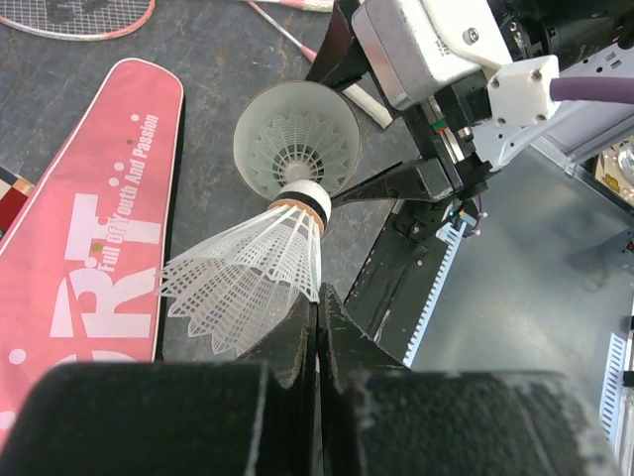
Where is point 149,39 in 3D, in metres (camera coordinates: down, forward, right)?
(-0.313, 0.601, -0.272)

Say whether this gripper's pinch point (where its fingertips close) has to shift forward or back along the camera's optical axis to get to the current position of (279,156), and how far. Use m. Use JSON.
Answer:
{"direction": "forward", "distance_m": 0.068}

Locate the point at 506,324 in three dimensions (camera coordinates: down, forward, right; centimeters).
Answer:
(14.1, 64.0, 30.5)

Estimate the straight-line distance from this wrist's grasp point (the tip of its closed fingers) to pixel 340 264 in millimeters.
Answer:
434

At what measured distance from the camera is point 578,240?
75.6 centimetres

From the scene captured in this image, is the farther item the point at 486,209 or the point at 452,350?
the point at 486,209

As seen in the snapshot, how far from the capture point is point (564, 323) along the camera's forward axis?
0.680 m

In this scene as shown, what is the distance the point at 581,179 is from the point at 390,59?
0.854m

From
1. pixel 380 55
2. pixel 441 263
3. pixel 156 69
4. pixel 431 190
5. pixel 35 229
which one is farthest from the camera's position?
pixel 441 263

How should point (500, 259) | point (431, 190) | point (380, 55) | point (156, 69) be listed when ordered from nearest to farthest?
point (380, 55)
point (431, 190)
point (156, 69)
point (500, 259)

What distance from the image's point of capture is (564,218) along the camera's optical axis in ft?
2.501

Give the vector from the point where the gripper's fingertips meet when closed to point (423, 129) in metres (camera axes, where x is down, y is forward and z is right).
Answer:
(-0.075, 0.049, 0.053)

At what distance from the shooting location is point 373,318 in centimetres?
56.9

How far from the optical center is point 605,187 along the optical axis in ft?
2.661

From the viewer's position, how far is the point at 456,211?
2.216 ft

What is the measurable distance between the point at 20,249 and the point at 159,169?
0.184m

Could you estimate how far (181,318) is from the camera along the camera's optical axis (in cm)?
48.8

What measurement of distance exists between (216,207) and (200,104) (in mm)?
172

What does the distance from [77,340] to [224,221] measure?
22.7cm

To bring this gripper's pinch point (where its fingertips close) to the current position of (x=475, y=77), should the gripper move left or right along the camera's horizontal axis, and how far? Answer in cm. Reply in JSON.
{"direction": "right", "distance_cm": 5.7}

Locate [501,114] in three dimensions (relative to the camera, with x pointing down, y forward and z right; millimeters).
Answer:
(-43, 133, 62)

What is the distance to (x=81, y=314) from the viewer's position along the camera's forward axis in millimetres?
440

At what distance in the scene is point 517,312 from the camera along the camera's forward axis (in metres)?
0.655

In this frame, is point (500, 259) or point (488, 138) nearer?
point (488, 138)

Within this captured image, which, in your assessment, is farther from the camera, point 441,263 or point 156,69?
point 441,263

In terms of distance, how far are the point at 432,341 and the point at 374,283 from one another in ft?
0.410

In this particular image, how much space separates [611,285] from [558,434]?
90.0 cm
